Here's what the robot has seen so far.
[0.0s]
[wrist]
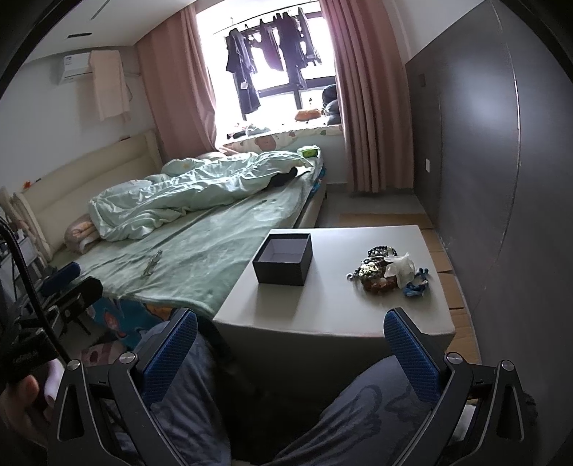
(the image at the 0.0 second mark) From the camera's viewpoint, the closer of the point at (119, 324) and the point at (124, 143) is the point at (119, 324).
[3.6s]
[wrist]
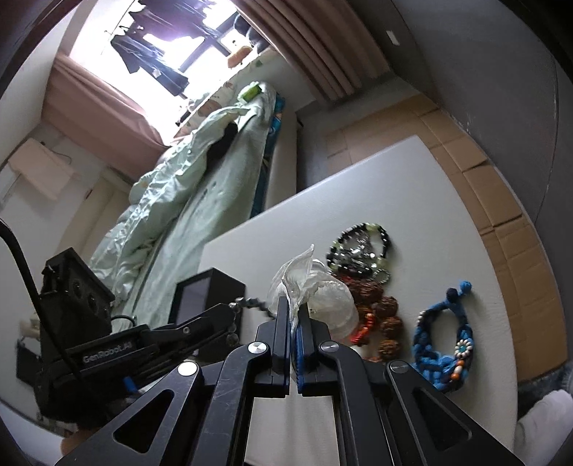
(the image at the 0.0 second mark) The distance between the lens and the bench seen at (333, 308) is 38.0 centimeters.
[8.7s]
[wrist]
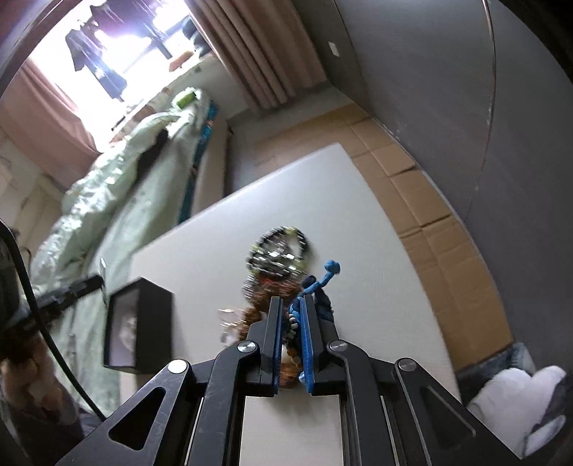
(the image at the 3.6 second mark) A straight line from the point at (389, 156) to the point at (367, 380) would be 26.5 centimeters long.
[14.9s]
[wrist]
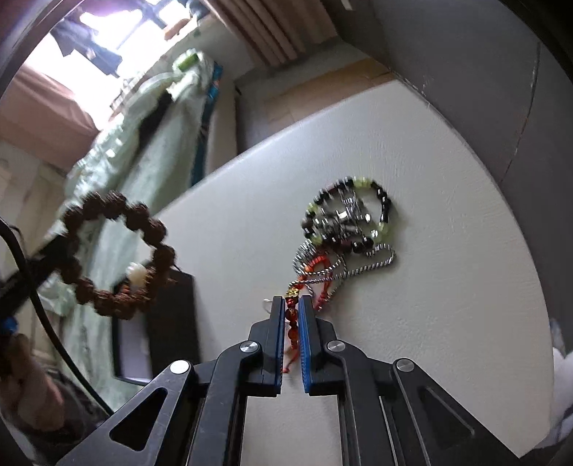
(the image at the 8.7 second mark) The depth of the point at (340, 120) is 110.3 centimeters.
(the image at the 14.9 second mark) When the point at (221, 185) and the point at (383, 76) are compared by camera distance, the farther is the point at (383, 76).
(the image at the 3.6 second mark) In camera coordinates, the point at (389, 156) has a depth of 25.3 centimeters.
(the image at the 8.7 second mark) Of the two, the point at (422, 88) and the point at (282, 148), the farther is the point at (282, 148).
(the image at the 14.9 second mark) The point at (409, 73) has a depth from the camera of 64.6 centimeters.
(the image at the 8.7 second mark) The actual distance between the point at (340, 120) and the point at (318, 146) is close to 24.3 centimeters.
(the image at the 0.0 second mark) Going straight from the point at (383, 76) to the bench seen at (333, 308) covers 181.2 centimeters.
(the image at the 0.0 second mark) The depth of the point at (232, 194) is 100.5 centimeters.
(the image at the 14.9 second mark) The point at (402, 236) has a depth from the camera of 13.7 centimeters.
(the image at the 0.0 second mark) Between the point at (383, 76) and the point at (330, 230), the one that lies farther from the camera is the point at (383, 76).
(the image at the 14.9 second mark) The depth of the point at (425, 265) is 12.2 centimeters.
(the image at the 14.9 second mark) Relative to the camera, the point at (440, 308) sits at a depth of 10.8 centimeters.
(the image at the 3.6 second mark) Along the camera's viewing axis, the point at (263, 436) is 15.8 centimeters out.
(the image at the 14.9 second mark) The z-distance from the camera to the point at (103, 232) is 50.4 centimeters.
